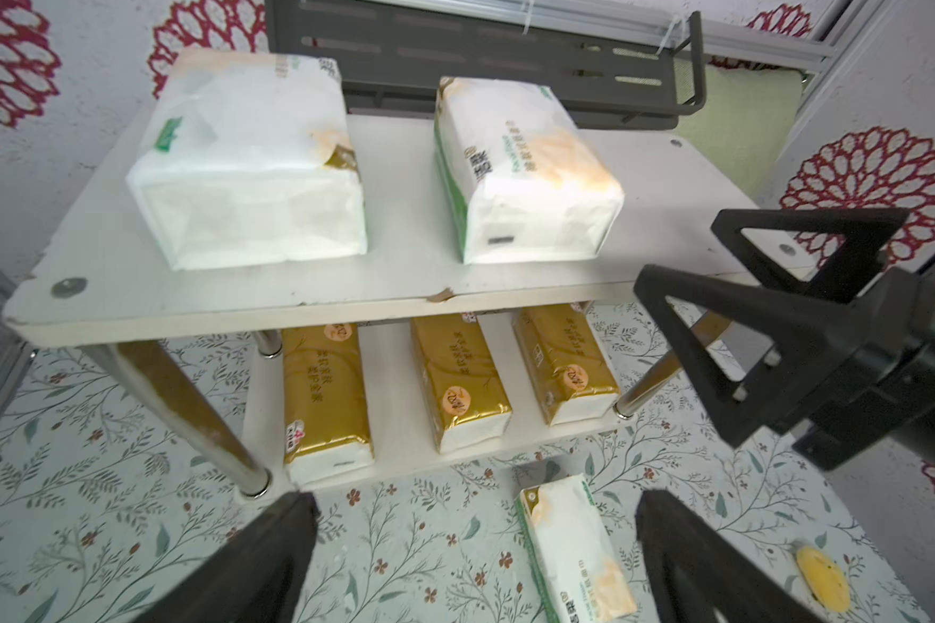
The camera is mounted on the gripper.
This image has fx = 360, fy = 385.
Forward distance along the tool axis, fingertips to the outer white pack near (x=242, y=176), in mm? 101 millimeters
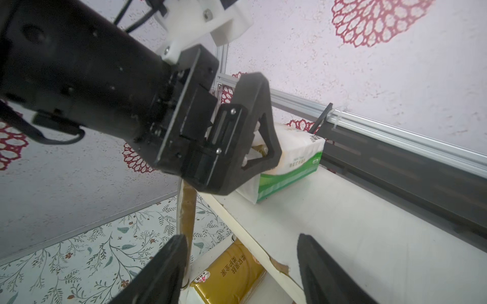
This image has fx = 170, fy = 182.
Forward distance along the tool axis, fingertips to the white tissue pack, in mm? 121 millimeters
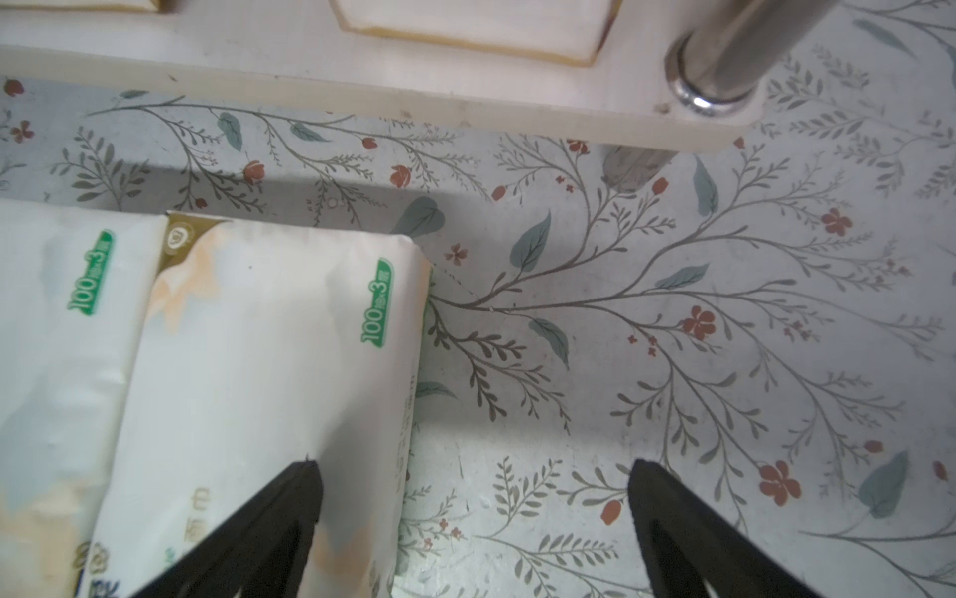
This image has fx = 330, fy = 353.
Forward distance along the tool axis, fingertips to the outer white pack near (x=81, y=258), in mm? 45 millimeters
